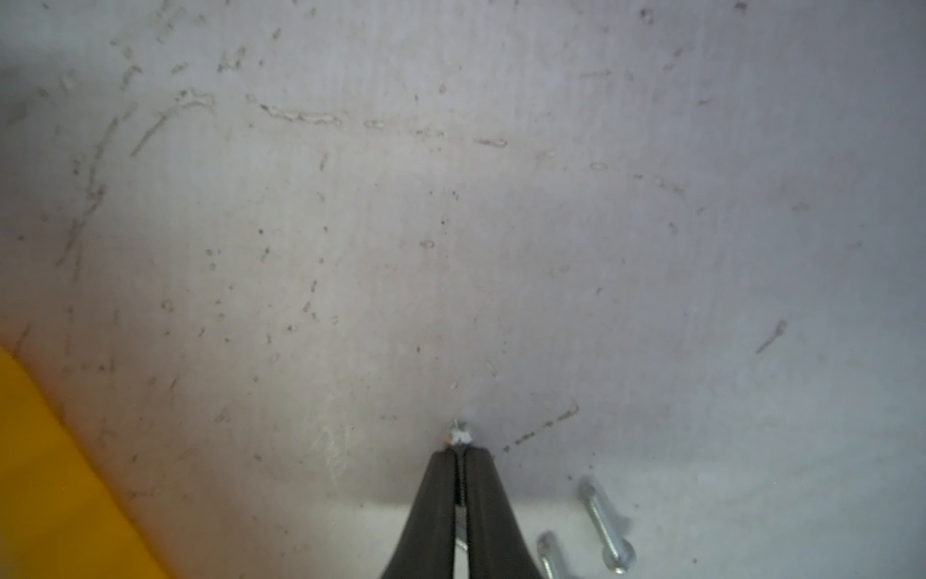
How far left/right must the TCP travel to sit in line with the tiny silvery-grey metal screw @ column 619, row 549?
(A) 0.05 metres right (B) 0.05 metres left
Answer:
A
For the hand to aim right at the tiny silvery-grey metal screw @ column 619, row 549, up or down according to its camera?
(A) up (B) down
Answer:
B
